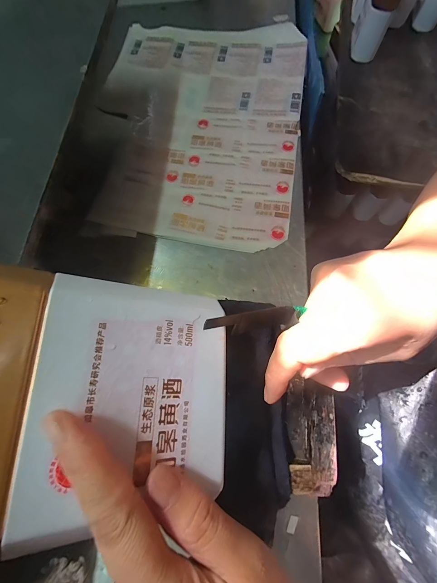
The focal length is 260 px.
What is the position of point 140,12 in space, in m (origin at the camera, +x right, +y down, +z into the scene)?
(-0.136, -0.486, 0.460)

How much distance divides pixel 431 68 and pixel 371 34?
17.4 centimetres

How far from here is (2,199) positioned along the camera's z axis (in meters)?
0.214

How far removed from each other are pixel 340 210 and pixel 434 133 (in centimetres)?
22.0

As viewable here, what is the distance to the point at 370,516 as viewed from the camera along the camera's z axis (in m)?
0.260

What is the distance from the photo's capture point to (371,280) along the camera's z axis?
0.465ft

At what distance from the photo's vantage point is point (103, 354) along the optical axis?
0.119 metres

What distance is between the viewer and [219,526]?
11.0 cm

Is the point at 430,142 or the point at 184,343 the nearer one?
the point at 184,343

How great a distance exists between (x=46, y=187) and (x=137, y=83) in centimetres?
30.9

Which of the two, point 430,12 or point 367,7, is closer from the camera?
point 367,7

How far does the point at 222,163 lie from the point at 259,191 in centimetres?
6.8

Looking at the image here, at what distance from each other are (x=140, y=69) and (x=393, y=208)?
2.009ft

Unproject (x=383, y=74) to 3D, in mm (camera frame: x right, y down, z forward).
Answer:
(376, -495, 600)

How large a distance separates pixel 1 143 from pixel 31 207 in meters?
0.086

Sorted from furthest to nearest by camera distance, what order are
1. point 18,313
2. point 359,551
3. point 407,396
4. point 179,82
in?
point 179,82, point 359,551, point 407,396, point 18,313

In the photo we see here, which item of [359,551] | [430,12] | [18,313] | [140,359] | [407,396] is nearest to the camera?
[18,313]

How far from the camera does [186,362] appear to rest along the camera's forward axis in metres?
0.138

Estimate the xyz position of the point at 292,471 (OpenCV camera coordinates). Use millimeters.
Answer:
(49, 121, 176)

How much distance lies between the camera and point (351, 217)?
0.682m

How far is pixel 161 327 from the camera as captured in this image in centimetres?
13.5

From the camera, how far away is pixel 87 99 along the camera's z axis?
1.332ft

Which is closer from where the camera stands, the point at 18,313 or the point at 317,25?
the point at 18,313
